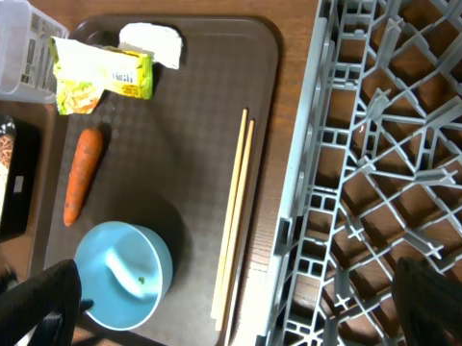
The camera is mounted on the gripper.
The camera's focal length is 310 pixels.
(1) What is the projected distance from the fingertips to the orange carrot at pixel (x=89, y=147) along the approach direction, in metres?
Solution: About 0.296 m.
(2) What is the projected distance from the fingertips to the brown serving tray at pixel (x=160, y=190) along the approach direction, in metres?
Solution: About 0.269 m.
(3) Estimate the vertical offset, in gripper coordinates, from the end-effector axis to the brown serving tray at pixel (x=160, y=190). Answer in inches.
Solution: The gripper's vertical error to the brown serving tray at pixel (x=160, y=190), expressed in its own frame, is 4.4 in down.
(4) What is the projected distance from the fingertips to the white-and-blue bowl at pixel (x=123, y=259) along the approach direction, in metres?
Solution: About 0.241 m.
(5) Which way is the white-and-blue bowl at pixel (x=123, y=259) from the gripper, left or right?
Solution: Hmm, left.
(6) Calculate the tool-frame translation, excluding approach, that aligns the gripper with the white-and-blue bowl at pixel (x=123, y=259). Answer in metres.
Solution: It's 0.149 m to the left and 0.194 m down in the gripper's frame.
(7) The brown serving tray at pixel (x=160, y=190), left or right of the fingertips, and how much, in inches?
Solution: Should be 3.9 in to the left.
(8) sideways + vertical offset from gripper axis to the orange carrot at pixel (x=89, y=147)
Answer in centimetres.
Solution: The in-plane displacement from the gripper axis to the orange carrot at pixel (x=89, y=147) amounts to 19.1 cm to the left and 6.4 cm down.
